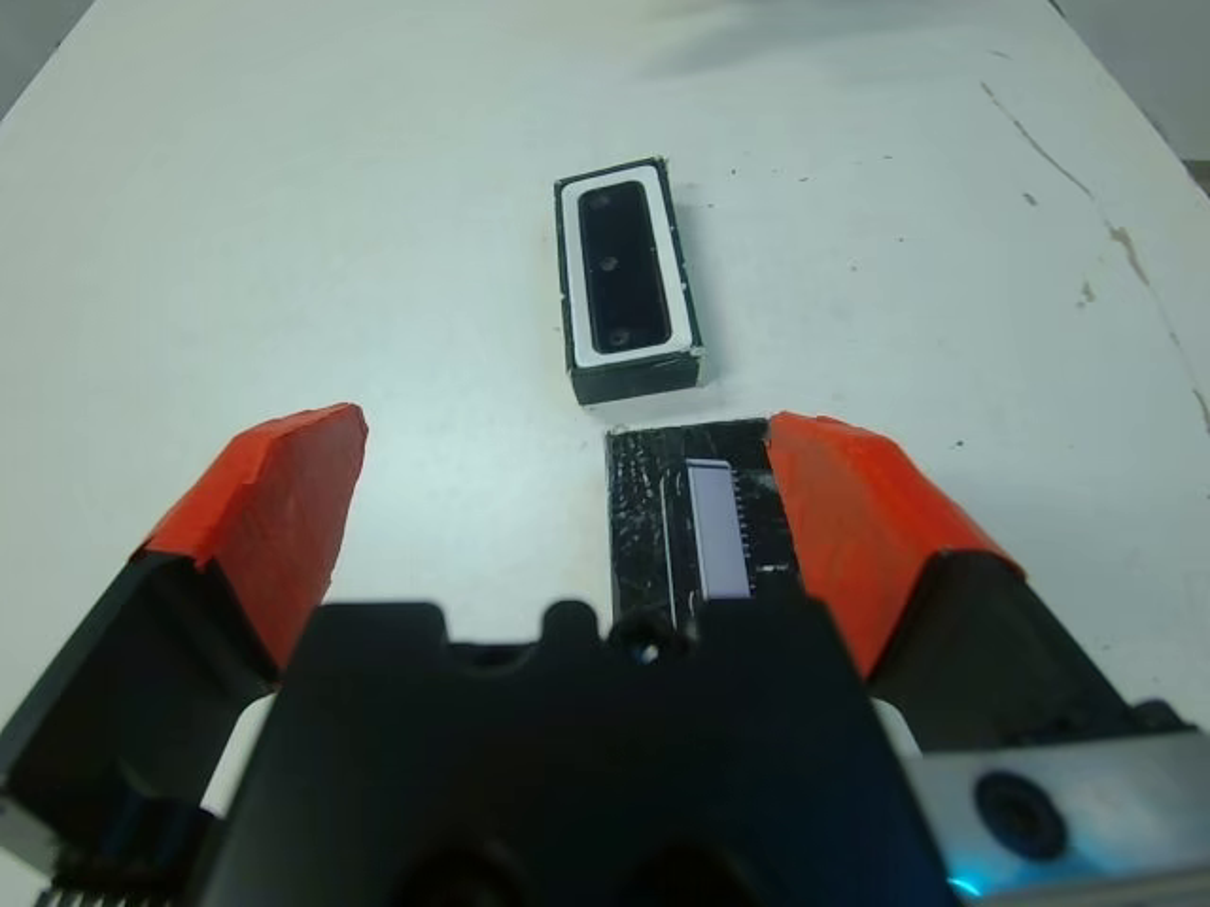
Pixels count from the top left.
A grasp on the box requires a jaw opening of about 5 cm.
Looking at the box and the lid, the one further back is the box.
